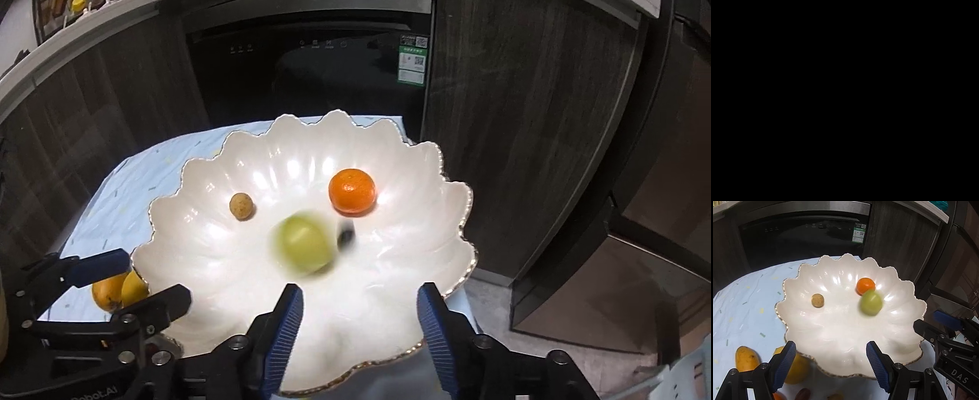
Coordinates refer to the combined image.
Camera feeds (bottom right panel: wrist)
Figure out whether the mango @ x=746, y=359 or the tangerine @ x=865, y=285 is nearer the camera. the mango
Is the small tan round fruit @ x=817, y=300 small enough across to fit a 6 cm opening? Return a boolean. true
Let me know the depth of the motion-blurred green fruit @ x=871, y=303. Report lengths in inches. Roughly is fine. 8 in
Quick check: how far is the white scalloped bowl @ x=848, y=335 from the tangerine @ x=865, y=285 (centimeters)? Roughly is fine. 12 cm
